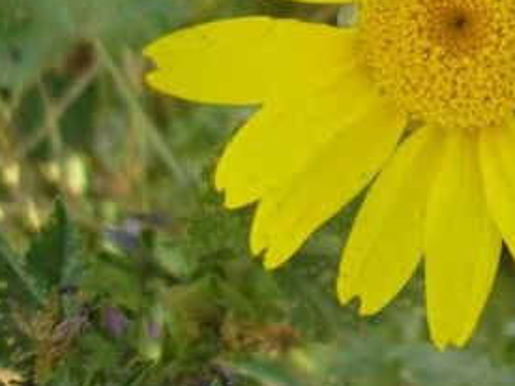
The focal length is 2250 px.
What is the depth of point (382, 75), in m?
0.194
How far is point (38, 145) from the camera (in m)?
0.260
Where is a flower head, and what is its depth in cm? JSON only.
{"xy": [461, 40], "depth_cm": 19.2}
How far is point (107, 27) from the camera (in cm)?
22.4
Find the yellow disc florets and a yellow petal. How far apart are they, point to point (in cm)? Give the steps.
Yellow disc florets: pixel (461, 25), depth ~ 19.2 cm
Yellow petal: pixel (457, 244), depth ~ 19.5 cm
Difference in the image plane ~ 1.9 cm
Depth difference = 19.5 - 19.2 = 0.3 cm
Straight-line distance = sqrt(difference in the image plane**2 + depth difference**2) = sqrt(1.9**2 + 0.3**2) = 1.9 cm
